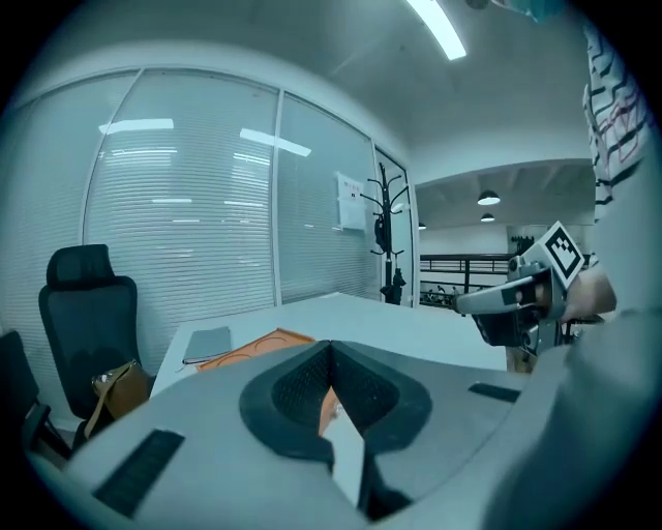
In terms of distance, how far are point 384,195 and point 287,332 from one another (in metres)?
1.201

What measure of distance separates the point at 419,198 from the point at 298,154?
3163 millimetres

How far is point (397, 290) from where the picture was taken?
1136 millimetres

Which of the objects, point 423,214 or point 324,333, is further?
point 423,214

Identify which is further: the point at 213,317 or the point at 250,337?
the point at 213,317

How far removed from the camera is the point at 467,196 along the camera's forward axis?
7.765 feet

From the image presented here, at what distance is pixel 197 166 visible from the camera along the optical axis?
0.592 meters

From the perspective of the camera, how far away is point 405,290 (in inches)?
84.78

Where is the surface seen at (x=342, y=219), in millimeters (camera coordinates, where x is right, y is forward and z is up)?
(101, 1234, 373)

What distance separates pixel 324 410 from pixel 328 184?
4.197 feet

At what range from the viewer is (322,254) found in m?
1.129

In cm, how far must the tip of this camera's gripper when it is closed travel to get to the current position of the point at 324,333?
49.0

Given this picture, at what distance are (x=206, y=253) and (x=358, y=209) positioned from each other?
118.7cm

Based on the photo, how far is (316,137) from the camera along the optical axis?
1050mm

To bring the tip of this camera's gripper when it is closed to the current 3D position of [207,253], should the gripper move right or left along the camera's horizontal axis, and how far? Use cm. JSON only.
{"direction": "left", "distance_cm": 63.3}

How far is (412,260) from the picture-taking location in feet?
7.352

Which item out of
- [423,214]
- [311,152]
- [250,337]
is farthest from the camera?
[423,214]

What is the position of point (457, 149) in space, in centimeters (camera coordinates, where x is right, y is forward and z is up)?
(181.5, 155.0, 166.4)

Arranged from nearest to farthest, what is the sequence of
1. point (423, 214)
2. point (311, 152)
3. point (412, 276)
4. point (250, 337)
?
point (250, 337)
point (311, 152)
point (412, 276)
point (423, 214)

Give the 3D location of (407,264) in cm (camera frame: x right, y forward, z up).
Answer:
(111.2, 213.8, 2.1)

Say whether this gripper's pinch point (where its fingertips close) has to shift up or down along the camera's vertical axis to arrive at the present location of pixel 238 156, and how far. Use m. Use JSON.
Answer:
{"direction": "up", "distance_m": 0.689}

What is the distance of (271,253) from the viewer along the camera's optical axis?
891 millimetres

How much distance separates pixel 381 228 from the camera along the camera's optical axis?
1204mm

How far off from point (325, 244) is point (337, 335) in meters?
0.734

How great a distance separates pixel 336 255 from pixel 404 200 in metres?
1.646

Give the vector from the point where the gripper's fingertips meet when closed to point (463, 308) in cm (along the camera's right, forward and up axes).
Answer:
(15.6, 4.5, 0.0)

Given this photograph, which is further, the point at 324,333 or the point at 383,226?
the point at 383,226
